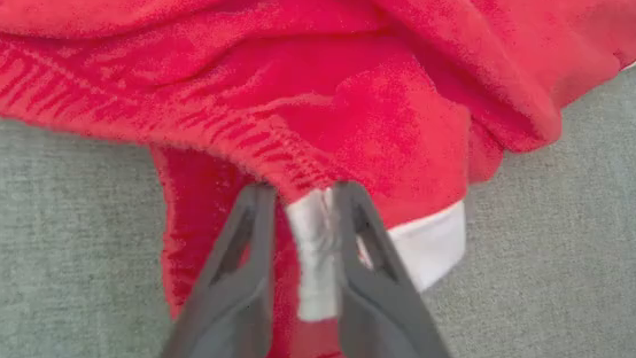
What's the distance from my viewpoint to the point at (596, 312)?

22.2 cm

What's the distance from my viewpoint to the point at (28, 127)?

12.9 cm

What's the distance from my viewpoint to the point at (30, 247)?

12.7 cm

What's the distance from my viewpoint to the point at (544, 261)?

21.3 cm

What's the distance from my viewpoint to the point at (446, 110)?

14.0 cm

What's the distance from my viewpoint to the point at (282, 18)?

13.5 cm

